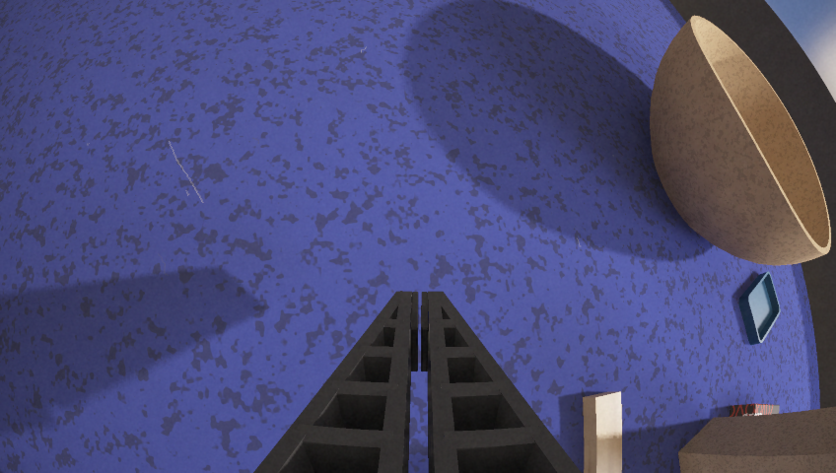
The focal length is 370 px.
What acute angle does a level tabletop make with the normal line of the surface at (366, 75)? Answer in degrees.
90

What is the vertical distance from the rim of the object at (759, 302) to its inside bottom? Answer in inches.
0.3

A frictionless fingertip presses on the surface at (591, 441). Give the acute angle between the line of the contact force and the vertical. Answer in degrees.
90

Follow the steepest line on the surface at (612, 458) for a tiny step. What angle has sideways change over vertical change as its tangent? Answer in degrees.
90

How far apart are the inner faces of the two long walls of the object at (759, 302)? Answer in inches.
1.5

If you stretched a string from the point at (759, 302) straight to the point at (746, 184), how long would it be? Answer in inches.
6.8

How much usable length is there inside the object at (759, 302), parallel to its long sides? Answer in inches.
2.6

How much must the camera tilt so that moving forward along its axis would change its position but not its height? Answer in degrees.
65

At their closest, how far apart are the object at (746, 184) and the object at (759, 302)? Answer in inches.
1.3

